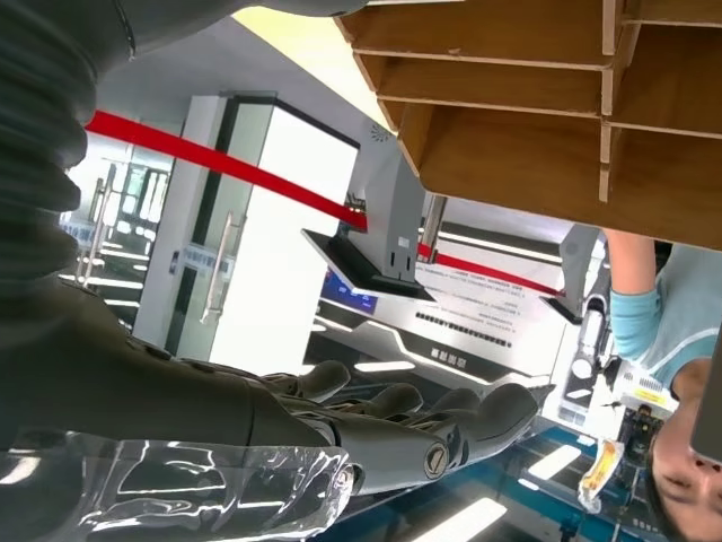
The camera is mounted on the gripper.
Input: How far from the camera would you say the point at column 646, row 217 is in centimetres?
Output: Depth: 19.4 centimeters.
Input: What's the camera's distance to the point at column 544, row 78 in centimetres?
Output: Maybe 17.7 centimeters.
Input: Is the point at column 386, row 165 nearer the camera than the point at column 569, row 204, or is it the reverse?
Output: The point at column 569, row 204 is nearer.
